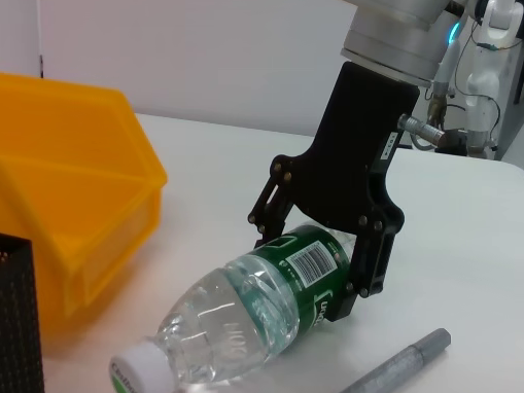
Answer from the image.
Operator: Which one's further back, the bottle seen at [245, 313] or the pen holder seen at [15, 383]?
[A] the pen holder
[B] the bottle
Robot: [B] the bottle
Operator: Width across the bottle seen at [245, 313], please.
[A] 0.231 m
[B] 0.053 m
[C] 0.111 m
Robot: [B] 0.053 m
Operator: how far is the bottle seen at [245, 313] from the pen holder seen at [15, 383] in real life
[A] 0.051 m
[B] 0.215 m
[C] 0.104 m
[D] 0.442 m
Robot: [C] 0.104 m
